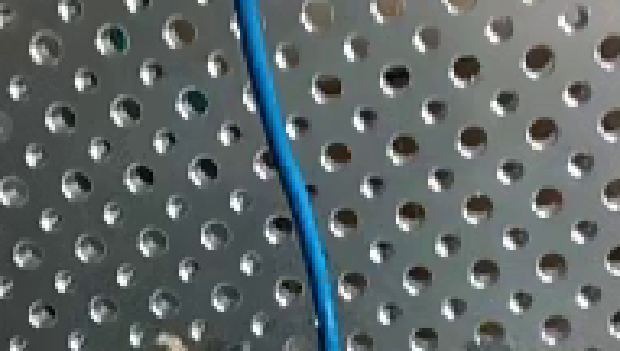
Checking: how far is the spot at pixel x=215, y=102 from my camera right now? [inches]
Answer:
11.4 in
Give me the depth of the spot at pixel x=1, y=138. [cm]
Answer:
30.1 cm
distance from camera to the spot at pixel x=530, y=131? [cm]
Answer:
28.6 cm
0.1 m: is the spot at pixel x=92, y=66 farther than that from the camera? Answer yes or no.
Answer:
yes
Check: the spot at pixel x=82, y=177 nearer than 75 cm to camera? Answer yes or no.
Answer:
yes
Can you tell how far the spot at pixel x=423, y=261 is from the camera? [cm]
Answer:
29.3 cm
